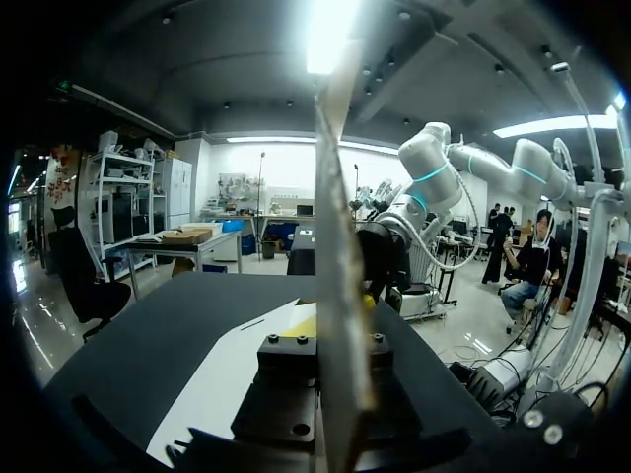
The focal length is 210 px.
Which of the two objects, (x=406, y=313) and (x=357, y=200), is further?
(x=357, y=200)

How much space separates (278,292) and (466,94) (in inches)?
160.55

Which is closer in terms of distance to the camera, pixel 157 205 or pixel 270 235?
pixel 157 205

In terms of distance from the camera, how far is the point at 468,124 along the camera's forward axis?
3.26 m

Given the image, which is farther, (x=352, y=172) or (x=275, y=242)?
(x=352, y=172)

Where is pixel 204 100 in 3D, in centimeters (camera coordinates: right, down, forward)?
(-253.8, -304.2, 304.7)

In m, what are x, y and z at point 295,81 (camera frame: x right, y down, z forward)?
(-0.524, -2.920, 2.861)

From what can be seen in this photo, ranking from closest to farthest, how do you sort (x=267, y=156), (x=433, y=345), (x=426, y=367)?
(x=426, y=367) → (x=433, y=345) → (x=267, y=156)

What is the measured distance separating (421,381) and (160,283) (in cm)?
298.9

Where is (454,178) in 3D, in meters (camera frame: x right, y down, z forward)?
(0.297, -0.148, 0.392)

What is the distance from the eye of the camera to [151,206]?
2427 millimetres

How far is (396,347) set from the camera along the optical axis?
1.124ft

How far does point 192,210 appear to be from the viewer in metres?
3.81

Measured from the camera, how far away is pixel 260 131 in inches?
158.51

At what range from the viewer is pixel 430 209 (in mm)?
462

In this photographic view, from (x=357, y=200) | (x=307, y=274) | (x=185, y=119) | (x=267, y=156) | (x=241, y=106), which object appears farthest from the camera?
(x=267, y=156)

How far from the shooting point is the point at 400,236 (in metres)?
0.41

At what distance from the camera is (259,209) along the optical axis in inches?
179.87

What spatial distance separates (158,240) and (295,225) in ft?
10.66

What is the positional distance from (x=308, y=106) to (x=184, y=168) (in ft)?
9.79

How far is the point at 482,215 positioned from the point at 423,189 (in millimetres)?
5697

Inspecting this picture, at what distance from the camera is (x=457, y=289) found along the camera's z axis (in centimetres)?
245.7

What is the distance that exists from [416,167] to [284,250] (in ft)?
12.70
